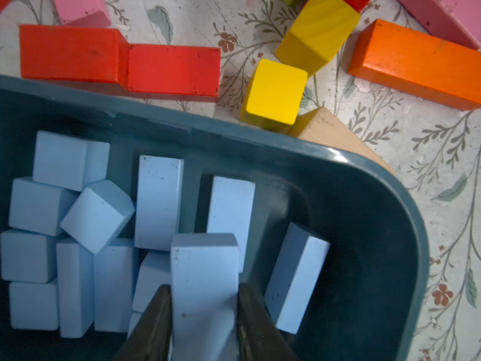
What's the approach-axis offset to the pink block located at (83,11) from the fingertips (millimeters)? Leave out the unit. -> 96
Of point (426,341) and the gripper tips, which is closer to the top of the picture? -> The gripper tips.
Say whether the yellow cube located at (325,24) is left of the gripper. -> No.
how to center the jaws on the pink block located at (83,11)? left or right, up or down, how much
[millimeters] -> left by 79 and up by 117
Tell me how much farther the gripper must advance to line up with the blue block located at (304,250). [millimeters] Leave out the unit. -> 33
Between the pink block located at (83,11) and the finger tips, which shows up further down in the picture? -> The finger tips.
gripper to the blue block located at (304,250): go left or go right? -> right
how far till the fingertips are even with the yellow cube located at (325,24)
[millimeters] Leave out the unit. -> 77
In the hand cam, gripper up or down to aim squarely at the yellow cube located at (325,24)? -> up
